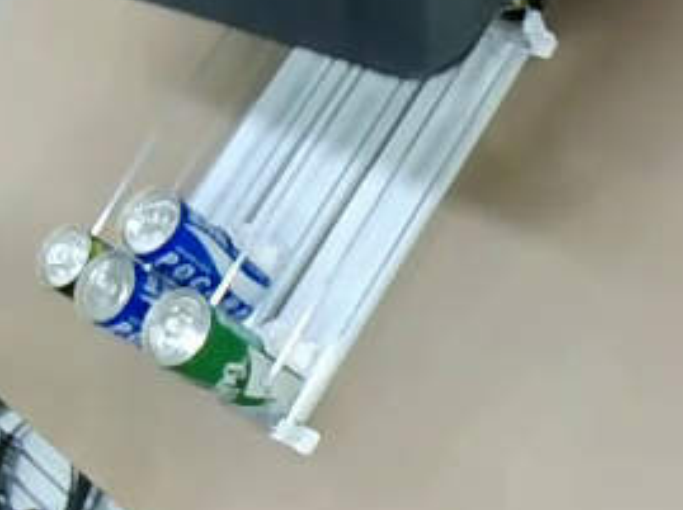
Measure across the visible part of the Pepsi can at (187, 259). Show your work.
Actual span ≈ 4.8 cm
Edges: (172, 280), (214, 226)
Apparent span = √((214 − 172)² + (280 − 226)²) = 68 px
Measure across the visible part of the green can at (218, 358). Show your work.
Actual span ≈ 4.8 cm
Edges: (200, 384), (243, 325)
Apparent span = √((243 − 200)² + (384 − 325)²) = 73 px
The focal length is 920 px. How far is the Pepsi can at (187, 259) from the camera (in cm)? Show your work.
Distance from the camera = focal length × actual span ÷ apparent span = 920 × 4.8 ÷ 68 = 64.9 cm
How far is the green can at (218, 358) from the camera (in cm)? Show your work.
Distance from the camera = focal length × actual span ÷ apparent span = 920 × 4.8 ÷ 73 = 60.5 cm
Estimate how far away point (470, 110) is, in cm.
71.6
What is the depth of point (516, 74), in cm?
71.7
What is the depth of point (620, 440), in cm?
58.3
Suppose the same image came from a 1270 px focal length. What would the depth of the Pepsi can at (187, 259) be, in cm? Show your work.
Distance from the camera = focal length × actual span ÷ apparent span = 1270 × 4.8 ÷ 68 = 89.6 cm
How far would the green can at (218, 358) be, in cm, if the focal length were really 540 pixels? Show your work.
Distance from the camera = focal length × actual span ÷ apparent span = 540 × 4.8 ÷ 73 = 35.5 cm
